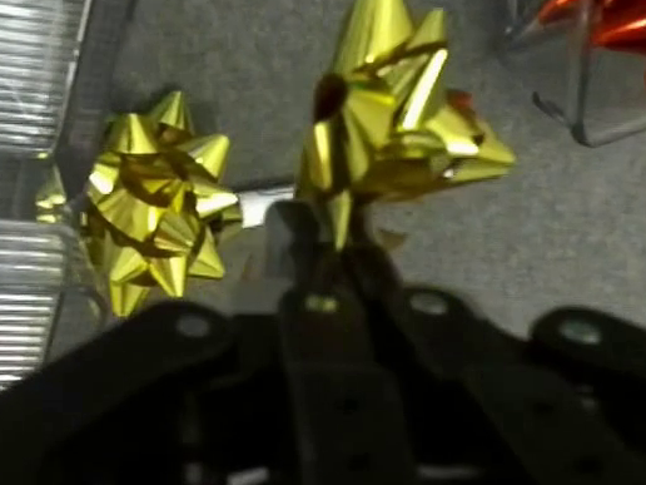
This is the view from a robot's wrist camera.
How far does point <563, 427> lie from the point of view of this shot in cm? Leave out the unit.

10.2

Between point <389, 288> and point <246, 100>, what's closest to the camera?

point <389, 288>

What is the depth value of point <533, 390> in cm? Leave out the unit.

10.8

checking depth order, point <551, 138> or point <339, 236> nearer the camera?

point <339, 236>

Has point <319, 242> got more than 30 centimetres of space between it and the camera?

no

